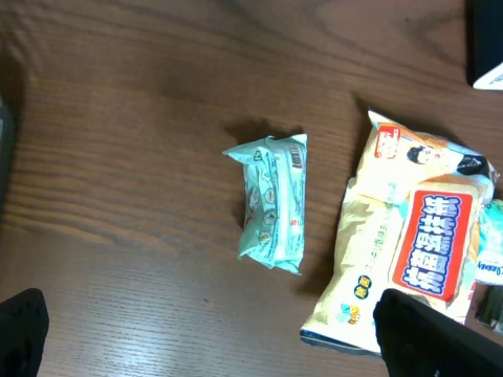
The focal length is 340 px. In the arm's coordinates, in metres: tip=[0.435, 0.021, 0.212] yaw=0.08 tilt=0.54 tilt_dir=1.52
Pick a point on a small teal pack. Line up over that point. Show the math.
Small teal pack: pixel (271, 157)
Spot straight below the gripper: (188, 245)
Offset right in the picture ≈ 0.067 m
Offset up in the picture ≈ 0.076 m
Picture right, in the arm's axes = (cos(yaw), sin(yaw)) = (cos(0.08), sin(0.08)) = (0.997, 0.080)
Picture up, in the arm's axes = (-sin(yaw), cos(yaw)) = (-0.080, 0.997)
Move = offset right × picture right + offset up × picture up = 0.067 × (0.997, 0.080) + 0.076 × (-0.080, 0.997) = (0.061, 0.081) m
Goal = tip + move = (0.435, 0.021) + (0.061, 0.081) = (0.496, 0.102) m
Length of the move = √(0.061² + 0.081²) = 0.101 m
Lined up to begin with (within 0.02 m)? 0.101 ≥ 0.02, so no
